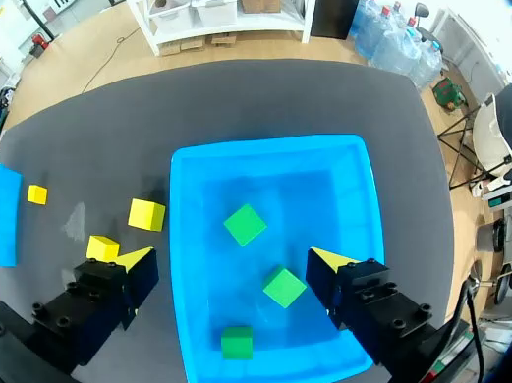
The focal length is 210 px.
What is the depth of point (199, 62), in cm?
120.6
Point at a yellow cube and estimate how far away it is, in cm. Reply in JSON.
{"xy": [146, 215], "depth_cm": 20.1}
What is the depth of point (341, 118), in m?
0.243
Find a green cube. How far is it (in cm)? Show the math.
Location: (245, 224)
Endpoints: (232, 235), (257, 214)
Apparent size = √((257 − 232)² + (235 − 214)²) = 33 px
Actual size ≈ 2.9 cm
Depth = focal length × actual size / apparent size = 210 × 2.9 / 33 = 18.5 cm
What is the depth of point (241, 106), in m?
0.259
